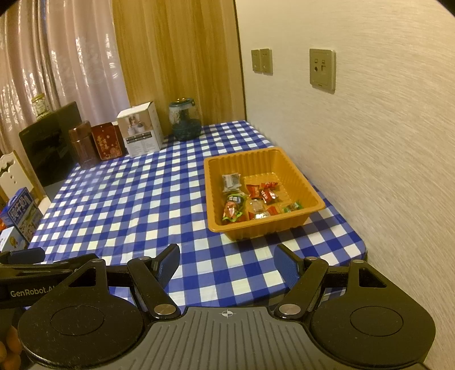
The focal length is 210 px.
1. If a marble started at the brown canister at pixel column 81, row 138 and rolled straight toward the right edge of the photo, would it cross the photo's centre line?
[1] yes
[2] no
1
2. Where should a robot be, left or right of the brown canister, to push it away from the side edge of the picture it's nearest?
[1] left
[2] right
1
